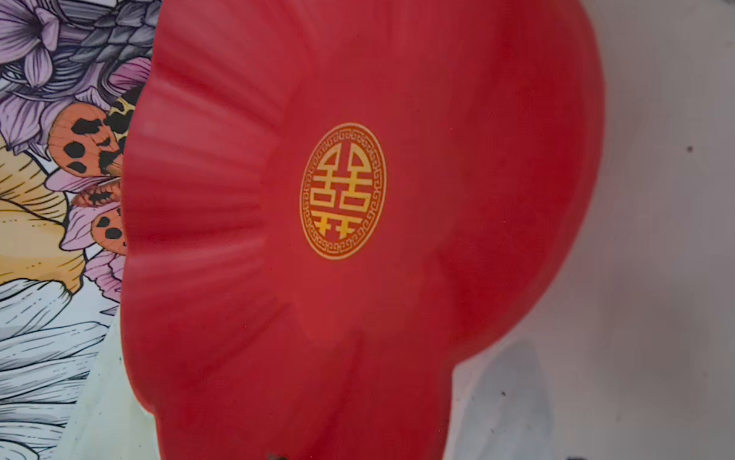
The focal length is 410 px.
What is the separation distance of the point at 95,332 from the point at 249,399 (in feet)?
1.035

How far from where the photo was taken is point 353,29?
19.4cm

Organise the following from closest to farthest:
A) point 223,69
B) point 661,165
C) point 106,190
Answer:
1. point 661,165
2. point 223,69
3. point 106,190

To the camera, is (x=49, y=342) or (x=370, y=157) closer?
(x=370, y=157)

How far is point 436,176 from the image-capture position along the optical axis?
155mm

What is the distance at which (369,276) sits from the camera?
6.94 inches

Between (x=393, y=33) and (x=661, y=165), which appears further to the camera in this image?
(x=393, y=33)

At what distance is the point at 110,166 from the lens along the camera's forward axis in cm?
33.5

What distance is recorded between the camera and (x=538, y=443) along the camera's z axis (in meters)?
0.118

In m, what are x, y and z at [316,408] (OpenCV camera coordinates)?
(-0.019, 0.067, 0.164)

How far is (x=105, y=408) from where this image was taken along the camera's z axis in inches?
15.66

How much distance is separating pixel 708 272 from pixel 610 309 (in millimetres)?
26

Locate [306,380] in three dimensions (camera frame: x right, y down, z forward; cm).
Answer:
(-2.5, 6.2, 18.1)

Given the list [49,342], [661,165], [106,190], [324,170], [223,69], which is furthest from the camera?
[49,342]

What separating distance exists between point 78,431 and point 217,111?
15.10 inches

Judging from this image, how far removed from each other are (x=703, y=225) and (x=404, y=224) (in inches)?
3.95

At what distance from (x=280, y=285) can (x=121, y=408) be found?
0.808 ft

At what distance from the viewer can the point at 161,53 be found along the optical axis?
234mm

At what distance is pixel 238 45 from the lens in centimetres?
22.3

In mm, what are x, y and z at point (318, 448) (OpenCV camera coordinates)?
(-16, 72, 145)

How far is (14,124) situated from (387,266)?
0.873 ft

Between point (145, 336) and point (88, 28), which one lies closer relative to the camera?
point (145, 336)

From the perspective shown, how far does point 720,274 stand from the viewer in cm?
9.0
